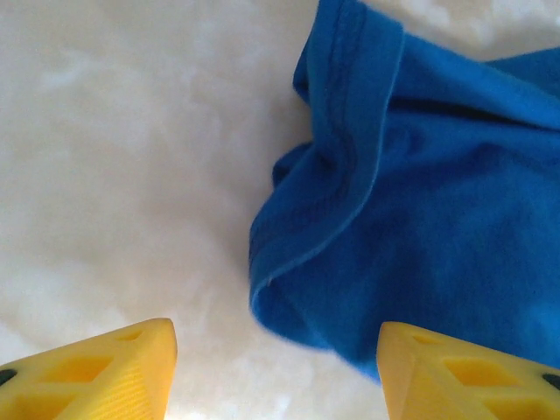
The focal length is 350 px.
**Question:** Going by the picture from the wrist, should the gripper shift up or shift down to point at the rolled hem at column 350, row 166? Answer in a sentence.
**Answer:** Going by the hand-eye camera, the hand must shift toward the rolled hem at column 350, row 166 up.

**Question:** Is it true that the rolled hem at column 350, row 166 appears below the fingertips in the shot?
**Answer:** Nope.

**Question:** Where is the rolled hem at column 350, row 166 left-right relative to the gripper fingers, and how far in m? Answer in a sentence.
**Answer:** Taken left-right from the claw, the rolled hem at column 350, row 166 is located 0.021 meters right.

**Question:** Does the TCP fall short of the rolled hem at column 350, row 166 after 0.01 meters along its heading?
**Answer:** yep

